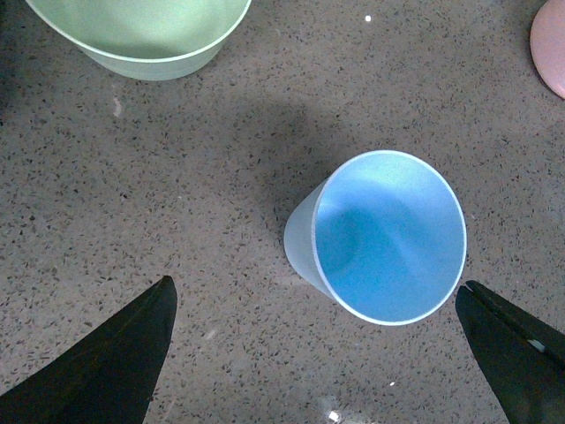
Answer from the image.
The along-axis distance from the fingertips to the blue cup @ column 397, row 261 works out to 0.08 m.
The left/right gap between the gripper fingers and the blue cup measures 0.05 m to the right.
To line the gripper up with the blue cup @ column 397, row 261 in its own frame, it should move 0.05 m to the right and 0.05 m down.
